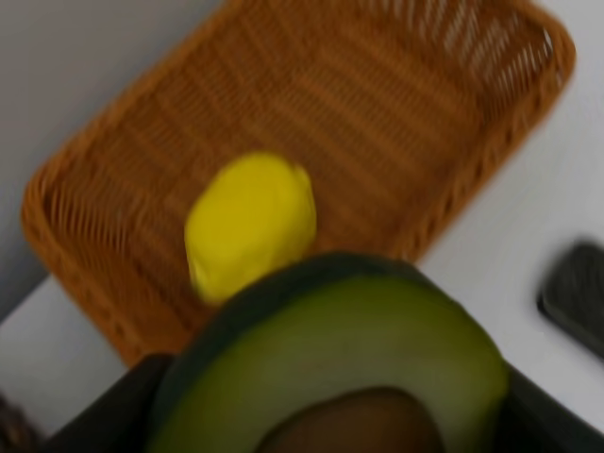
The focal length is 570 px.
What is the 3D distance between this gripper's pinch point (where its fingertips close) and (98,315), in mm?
197

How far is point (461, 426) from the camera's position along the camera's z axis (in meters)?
0.09

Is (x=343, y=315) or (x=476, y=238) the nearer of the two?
(x=343, y=315)

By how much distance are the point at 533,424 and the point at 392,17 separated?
36.9 cm

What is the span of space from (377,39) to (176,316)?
24.1 centimetres

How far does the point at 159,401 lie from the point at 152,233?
0.29 metres

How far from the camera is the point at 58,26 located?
320 mm

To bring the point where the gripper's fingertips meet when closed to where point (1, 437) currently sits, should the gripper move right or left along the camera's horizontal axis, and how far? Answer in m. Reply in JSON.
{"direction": "left", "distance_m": 0.162}

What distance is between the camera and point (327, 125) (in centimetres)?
38.7

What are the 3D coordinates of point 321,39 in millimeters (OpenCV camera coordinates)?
(10, -139, 419)

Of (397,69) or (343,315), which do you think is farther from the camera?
(397,69)

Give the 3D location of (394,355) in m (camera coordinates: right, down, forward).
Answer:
(0.013, 0.018, 0.084)

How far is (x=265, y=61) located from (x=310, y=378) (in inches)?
13.51

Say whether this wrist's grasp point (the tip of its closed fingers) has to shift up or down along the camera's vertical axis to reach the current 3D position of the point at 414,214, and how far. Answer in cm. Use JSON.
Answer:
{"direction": "up", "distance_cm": 3.9}

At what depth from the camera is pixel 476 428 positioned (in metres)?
0.09

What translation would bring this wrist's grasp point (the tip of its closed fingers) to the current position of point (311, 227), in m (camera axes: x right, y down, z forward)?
(-0.001, -0.031, 0.216)

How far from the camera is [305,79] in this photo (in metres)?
0.41

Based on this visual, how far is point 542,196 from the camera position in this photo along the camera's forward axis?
1.136 feet

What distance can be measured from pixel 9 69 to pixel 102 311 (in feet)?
0.47

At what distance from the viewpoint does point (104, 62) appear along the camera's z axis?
35.5 centimetres

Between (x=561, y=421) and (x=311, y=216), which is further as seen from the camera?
(x=311, y=216)

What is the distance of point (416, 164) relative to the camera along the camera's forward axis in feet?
1.20

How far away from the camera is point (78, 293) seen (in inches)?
11.61

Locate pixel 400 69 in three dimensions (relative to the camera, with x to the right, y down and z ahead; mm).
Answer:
(65, -112, 401)

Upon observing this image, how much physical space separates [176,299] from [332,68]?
19.5 cm
